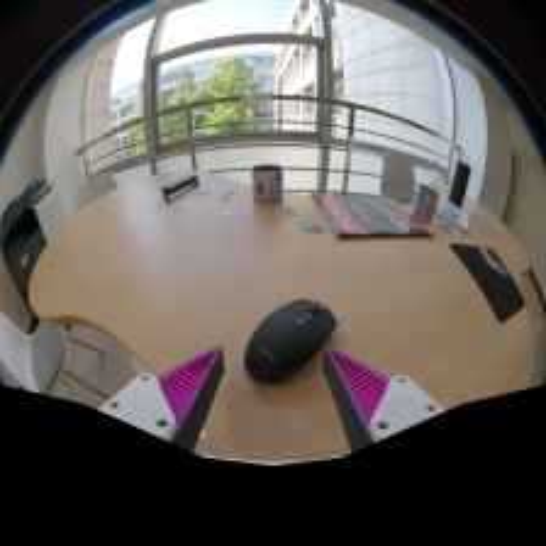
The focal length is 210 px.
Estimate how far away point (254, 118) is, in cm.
137.7
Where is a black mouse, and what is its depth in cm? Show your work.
Location: (288, 337)
Edge pixels: (266, 318), (307, 360)
Size in the image = sqrt((307 - 266)^2 + (360 - 318)^2) = 59 px
True size ≈ 5.7 cm
Distance = focal length * true size / size in the image = 210 * 5.7 / 59 = 20.3 cm
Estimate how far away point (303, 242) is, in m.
0.365
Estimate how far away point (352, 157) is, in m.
1.570
